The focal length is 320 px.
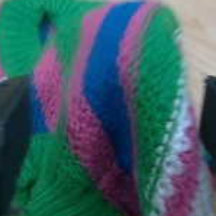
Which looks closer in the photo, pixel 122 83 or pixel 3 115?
pixel 3 115

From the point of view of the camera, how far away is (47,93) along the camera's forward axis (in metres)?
0.119

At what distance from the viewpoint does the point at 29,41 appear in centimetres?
15.9

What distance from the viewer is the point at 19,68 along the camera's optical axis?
0.151 m

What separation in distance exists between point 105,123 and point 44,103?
0.027m

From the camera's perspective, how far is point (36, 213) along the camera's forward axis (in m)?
0.100

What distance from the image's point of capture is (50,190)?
10.0 cm

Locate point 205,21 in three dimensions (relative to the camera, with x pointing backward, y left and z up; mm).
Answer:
(-199, -61, 55)

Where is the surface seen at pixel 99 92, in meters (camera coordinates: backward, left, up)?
(-0.105, 0.003, 0.005)

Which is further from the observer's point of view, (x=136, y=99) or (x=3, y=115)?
(x=136, y=99)

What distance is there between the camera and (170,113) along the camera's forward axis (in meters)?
0.087

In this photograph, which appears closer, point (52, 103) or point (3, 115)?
point (3, 115)

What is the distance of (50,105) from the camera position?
0.384 ft

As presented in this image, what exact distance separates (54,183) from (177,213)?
0.122 feet

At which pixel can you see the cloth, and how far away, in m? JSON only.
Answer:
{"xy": [119, 64], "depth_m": 0.103}

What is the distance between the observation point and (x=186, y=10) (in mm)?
200

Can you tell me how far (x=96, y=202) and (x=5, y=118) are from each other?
5.2 cm

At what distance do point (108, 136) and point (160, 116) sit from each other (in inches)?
1.04
